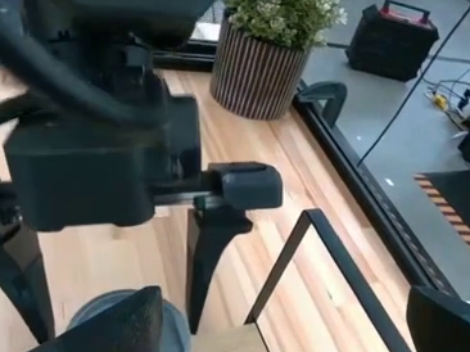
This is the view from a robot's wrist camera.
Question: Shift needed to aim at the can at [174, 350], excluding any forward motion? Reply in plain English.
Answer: Translate 0.056 m to the left and 0.093 m down.

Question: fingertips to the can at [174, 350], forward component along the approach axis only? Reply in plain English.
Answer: The can at [174, 350] is 0.106 m ahead.

